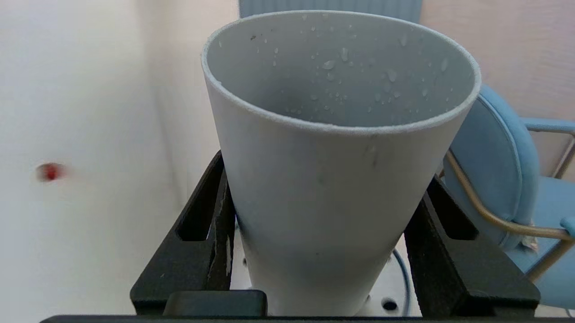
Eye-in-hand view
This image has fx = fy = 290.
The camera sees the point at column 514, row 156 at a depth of 58 cm.
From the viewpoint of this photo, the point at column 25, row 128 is 11 cm away.
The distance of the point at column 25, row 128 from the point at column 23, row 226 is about 5 cm.
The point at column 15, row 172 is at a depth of 12 cm.
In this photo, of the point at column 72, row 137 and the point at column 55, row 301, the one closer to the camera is the point at column 72, row 137.
